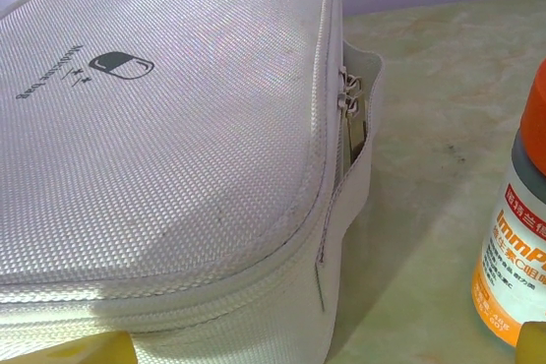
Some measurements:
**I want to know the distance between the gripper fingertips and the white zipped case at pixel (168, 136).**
approx 8.3 centimetres

